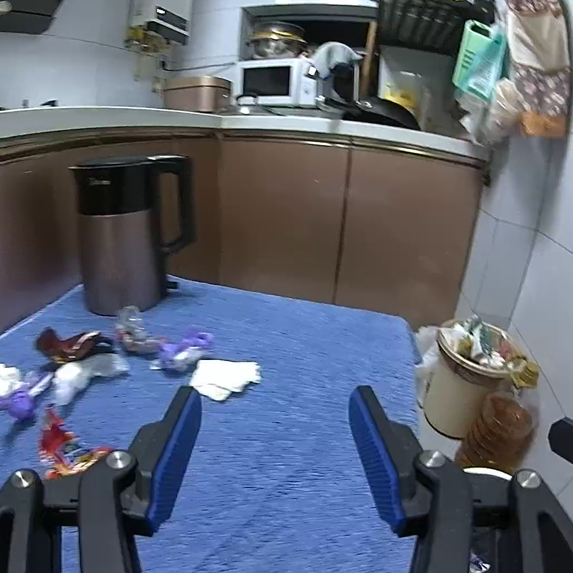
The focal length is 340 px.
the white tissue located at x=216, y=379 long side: 8 centimetres.
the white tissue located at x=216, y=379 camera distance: 37 centimetres.
